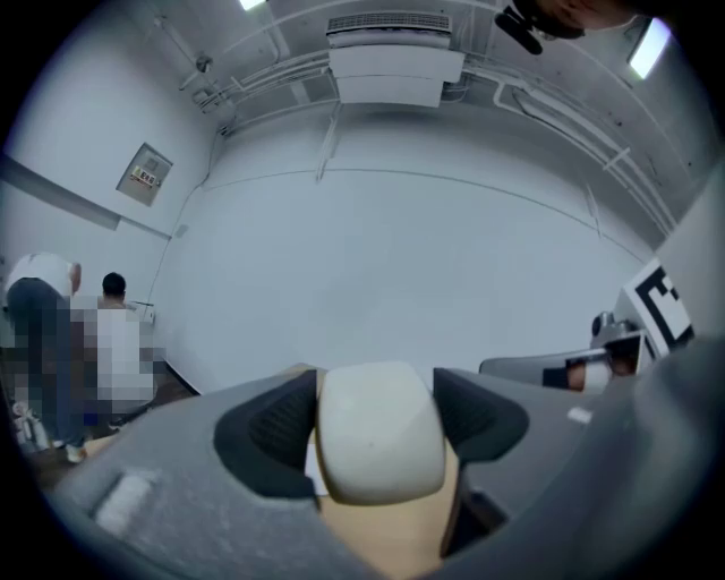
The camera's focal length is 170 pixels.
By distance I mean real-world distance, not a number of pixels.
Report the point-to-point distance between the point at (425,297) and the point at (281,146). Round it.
1.73 m.
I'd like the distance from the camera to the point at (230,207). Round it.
1.14 m.
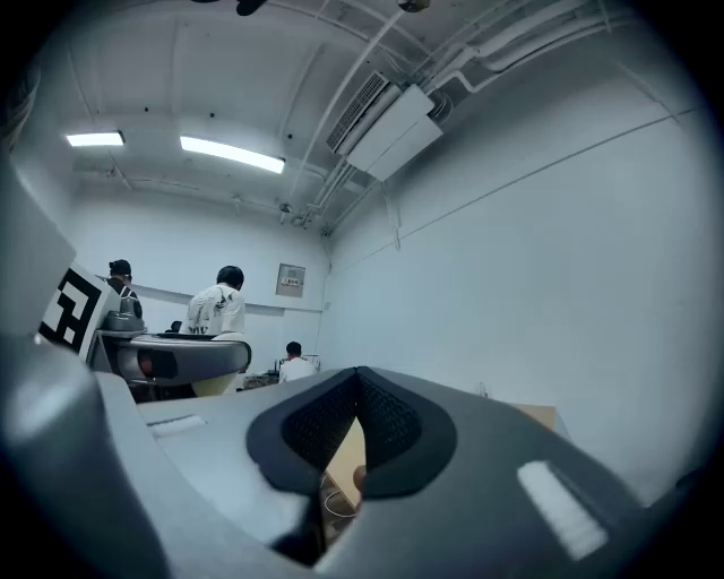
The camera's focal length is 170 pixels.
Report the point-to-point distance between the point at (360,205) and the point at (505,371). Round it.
2.43 m.
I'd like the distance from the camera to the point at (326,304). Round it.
2.73 m.
